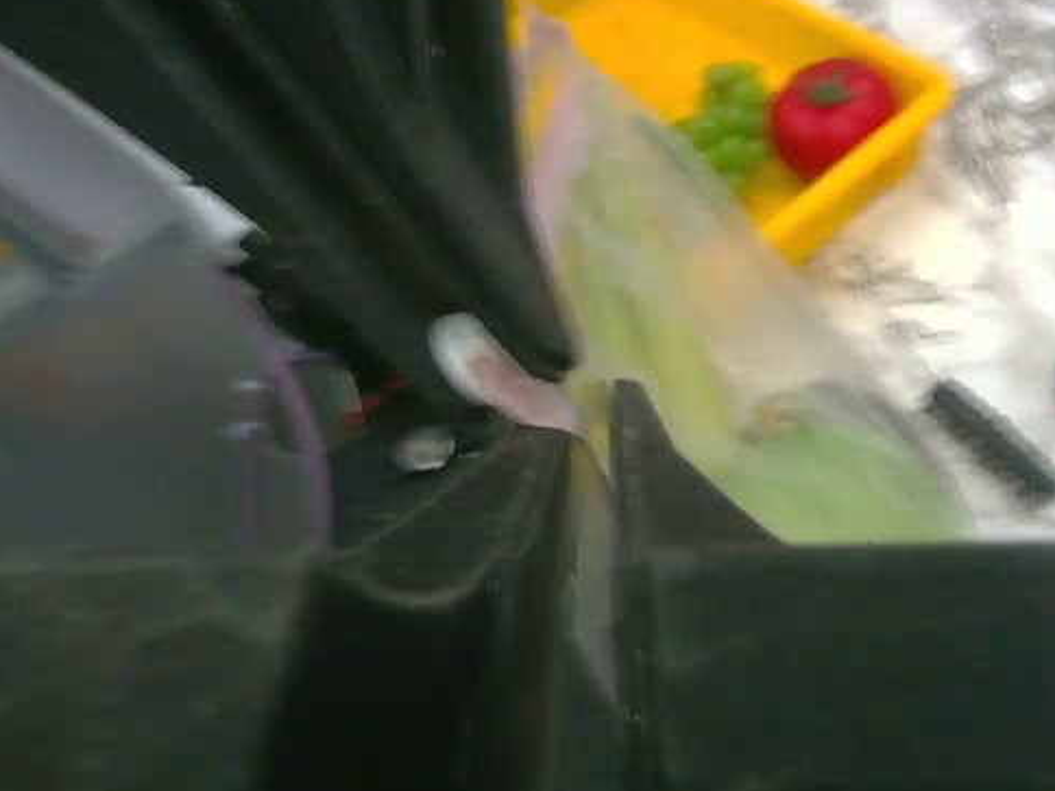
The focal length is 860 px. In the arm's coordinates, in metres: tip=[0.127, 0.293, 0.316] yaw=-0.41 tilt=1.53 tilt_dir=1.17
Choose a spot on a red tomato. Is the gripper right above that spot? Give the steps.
Red tomato: pixel (833, 103)
Going straight down, the gripper lands at: (594, 401)
Gap right in the picture ≈ 0.071 m
Gap up in the picture ≈ 0.311 m
Picture right, in the arm's axes = (cos(yaw), sin(yaw)) = (cos(-0.41), sin(-0.41)) = (0.917, -0.399)
Picture up, in the arm's axes = (-sin(yaw), cos(yaw)) = (0.399, 0.917)
Move = gap right × picture right + gap up × picture up = 0.071 × (0.917, -0.399) + 0.311 × (0.399, 0.917) = (0.189, 0.257) m
New position = tip + move = (0.127, 0.293) + (0.189, 0.257) = (0.316, 0.550) m
Length of the move = √(0.189² + 0.257²) = 0.319 m
Lined up (within 0.02 m)? 0.319 ≥ 0.02, so no
